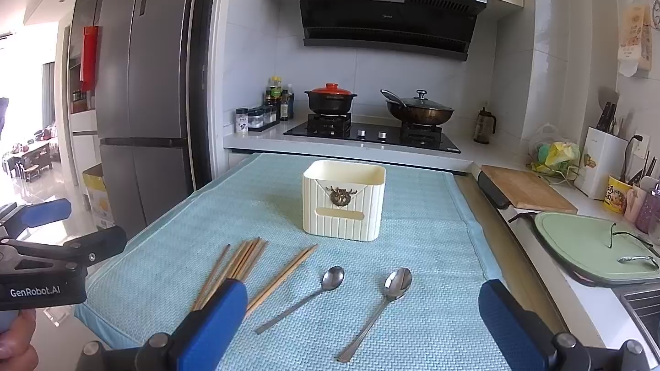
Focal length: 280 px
A crop window starts centred on the image; to move it farther from the green board located at x=578, y=238, should it slide right or left? Answer: Left
Does a rightward nudge carry the green board located at x=578, y=238 away from the centre or toward the centre of the image? Answer: Away from the centre
Which way should I slide the picture under the crop box to centre the wooden cutting board located at x=525, y=188, left or right? Answer: Left
